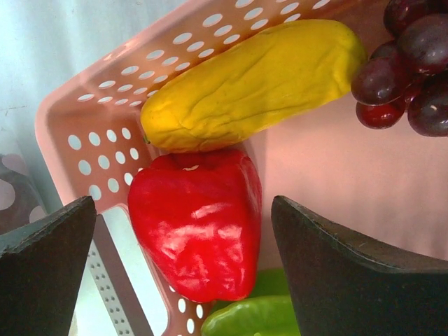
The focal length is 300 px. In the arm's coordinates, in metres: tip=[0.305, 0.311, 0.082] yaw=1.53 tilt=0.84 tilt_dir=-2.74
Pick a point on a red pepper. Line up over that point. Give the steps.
Red pepper: at (195, 195)
Going straight down, the gripper lands at: (185, 202)
Offset right in the image ≈ 0.005 m
Offset up in the image ≈ 0.004 m
Image right, in the arm's axes = (cos(yaw), sin(yaw)) = (cos(1.53), sin(1.53)) = (0.041, 0.999)
Image up, in the arm's axes = (-sin(yaw), cos(yaw)) = (-0.999, 0.041)
Move = offset right × image right + offset up × image up = 0.005 × (0.041, 0.999) + 0.004 × (-0.999, 0.041) = (-0.004, 0.005) m
New position = tip + move = (0.305, 0.311) + (-0.004, 0.005) = (0.301, 0.316) m
Length of the move = √((-0.004)² + 0.005²) = 0.006 m
Lined up before the move (within 0.02 m)? 0.006 < 0.02, so yes
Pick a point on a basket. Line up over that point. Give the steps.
Basket: at (360, 173)
Going straight down, the gripper lands at: (185, 202)
Offset right in the image ≈ 0.081 m
Offset up in the image ≈ 0.011 m
Image right, in the arm's axes = (cos(yaw), sin(yaw)) = (cos(1.53), sin(1.53)) = (0.041, 0.999)
Image up, in the arm's axes = (-sin(yaw), cos(yaw)) = (-0.999, 0.041)
Move = offset right × image right + offset up × image up = 0.081 × (0.041, 0.999) + 0.011 × (-0.999, 0.041) = (-0.008, 0.081) m
New position = tip + move = (0.305, 0.311) + (-0.008, 0.081) = (0.297, 0.392) m
Length of the move = √((-0.008)² + 0.081²) = 0.081 m
Lined up before the move (within 0.02 m)? 0.081 ≥ 0.02, so no
